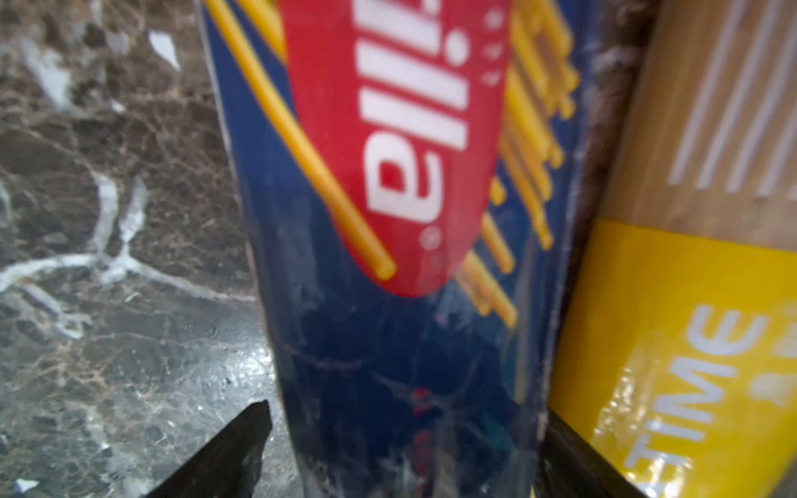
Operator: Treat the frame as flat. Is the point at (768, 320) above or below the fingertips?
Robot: Above
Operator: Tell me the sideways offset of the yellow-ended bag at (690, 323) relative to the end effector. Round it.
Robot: Right 0.08 m
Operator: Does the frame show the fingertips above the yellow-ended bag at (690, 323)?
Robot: No
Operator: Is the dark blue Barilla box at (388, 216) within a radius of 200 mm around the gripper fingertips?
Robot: Yes
